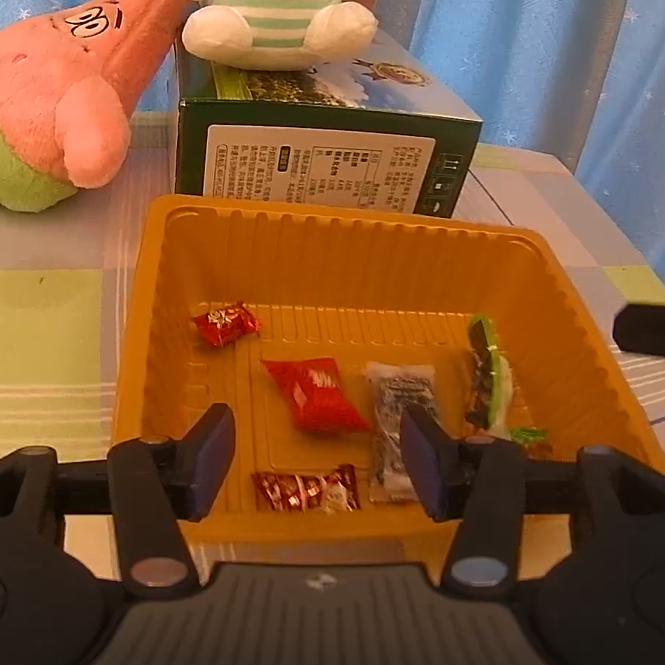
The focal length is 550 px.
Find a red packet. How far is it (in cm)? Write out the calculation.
Pixel: (316, 395)
Edge pixels: (289, 409), (339, 382)
Span in pixels = √((339 - 289)² + (409 - 382)²) = 57 px
Actual span ≈ 2.9 cm
Depth = focal length × actual span / span in pixels = 550 × 2.9 / 57 = 28.0 cm
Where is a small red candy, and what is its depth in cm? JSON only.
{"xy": [225, 324], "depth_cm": 31.5}
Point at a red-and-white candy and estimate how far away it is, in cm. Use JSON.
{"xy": [306, 490], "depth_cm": 25.2}
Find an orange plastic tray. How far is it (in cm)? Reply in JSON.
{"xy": [576, 310], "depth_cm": 31.7}
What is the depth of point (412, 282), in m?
0.366
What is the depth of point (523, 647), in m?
0.046
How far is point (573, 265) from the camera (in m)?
0.470
